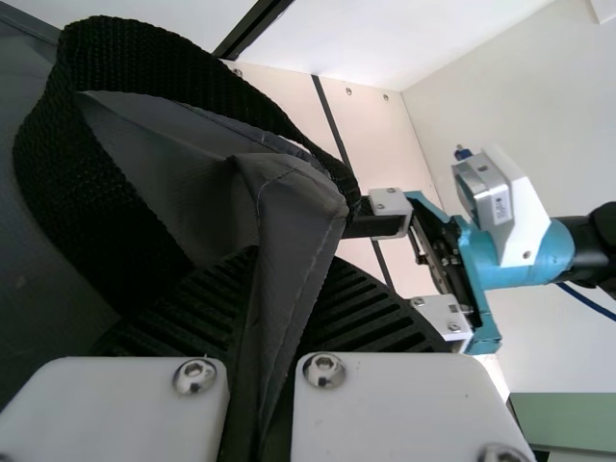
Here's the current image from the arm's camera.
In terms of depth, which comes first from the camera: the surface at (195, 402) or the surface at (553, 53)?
surface at (195, 402)
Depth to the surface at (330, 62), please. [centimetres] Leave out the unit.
59.0
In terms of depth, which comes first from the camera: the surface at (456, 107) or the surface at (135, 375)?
surface at (135, 375)
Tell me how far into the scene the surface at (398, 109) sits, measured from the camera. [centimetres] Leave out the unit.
81.7
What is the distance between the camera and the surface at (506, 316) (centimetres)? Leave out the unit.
81.2
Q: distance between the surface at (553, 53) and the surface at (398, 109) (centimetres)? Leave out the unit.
29.0
